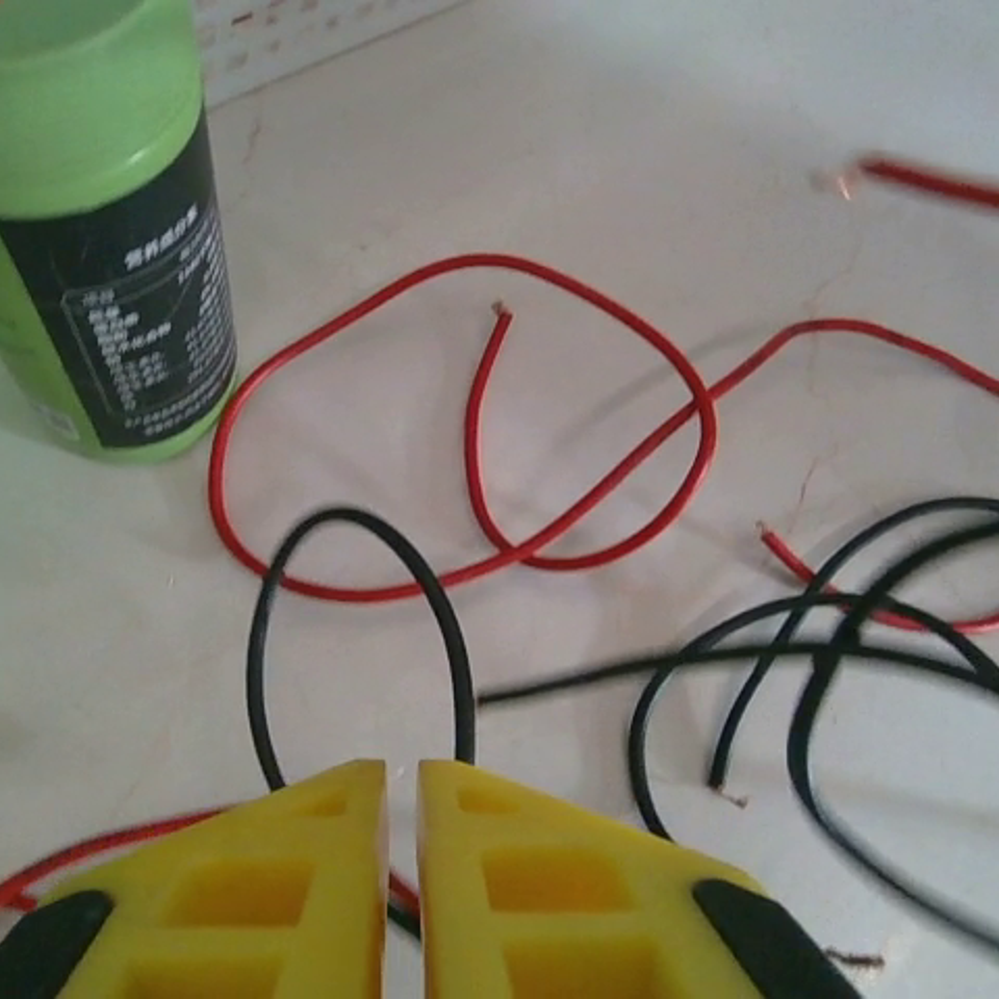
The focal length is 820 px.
If the image were cropped to keep only x < width / 2, would the green can located at (x=38, y=125) be cut out?
=> no
Which side of centre, left or right, is the only one the part of the white basket located at (x=254, y=40) is absent from?
=> right
To blur out the part of the white basket located at (x=254, y=40) for privacy, which half of the image can stay sharp, left or right?
=> right
